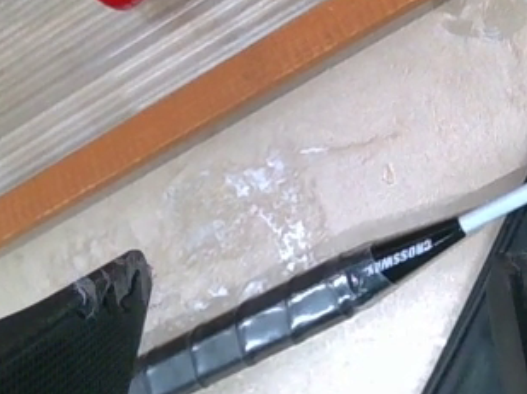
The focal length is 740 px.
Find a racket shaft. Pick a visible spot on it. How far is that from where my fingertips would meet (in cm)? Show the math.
Where the fingertips would meet: at (335, 269), depth ≈ 14.8 cm
Racket shaft: at (301, 307), depth ≈ 29.6 cm
Forward = object depth − fingertip depth = 29.6 − 14.8 = 14.8 cm
Right of the fingertips ≈ -2.2 cm
Down from the fingertips ≈ 4.1 cm
Straight-line distance = √(forward² + right² + down²) = √(14.8² + (-2.2)² + 4.1²) = 15.5 cm
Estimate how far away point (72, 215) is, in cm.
35.5
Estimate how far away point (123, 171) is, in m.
0.323
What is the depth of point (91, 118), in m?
0.350
